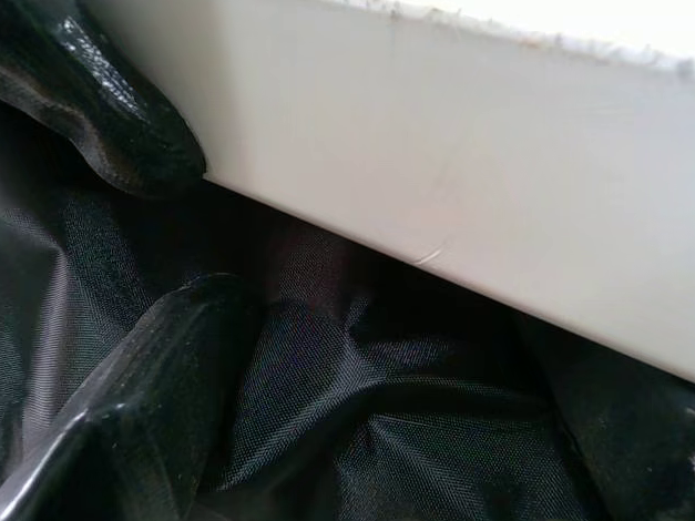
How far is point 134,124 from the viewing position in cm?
6.4

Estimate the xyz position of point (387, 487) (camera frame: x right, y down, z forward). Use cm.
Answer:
(0.8, 4.5, 9.0)

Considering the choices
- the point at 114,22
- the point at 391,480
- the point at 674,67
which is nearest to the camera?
the point at 674,67

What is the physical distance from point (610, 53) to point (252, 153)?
49 mm

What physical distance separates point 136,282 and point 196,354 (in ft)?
0.106

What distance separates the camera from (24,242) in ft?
0.322

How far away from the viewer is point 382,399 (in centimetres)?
9.2

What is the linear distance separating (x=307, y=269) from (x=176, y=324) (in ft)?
0.114

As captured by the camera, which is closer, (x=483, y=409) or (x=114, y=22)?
(x=114, y=22)

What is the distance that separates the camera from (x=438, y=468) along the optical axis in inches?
3.51

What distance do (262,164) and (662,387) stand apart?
6.6 cm

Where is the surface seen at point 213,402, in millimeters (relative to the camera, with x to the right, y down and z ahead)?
(-23, 25, 78)

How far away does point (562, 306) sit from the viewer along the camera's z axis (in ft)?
0.199

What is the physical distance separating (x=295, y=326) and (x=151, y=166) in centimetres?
4.5

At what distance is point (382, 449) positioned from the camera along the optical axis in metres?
0.091

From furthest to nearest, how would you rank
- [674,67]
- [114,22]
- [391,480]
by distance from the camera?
1. [391,480]
2. [114,22]
3. [674,67]

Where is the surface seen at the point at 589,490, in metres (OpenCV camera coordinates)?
(0.044, 0.042, 0.082)

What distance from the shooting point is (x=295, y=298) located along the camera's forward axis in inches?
3.90

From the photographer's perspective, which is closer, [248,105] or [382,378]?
[248,105]

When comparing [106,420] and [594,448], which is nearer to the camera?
[106,420]

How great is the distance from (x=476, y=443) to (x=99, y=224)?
0.302 feet

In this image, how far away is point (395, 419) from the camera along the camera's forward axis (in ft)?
0.304

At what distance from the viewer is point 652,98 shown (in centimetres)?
5.2
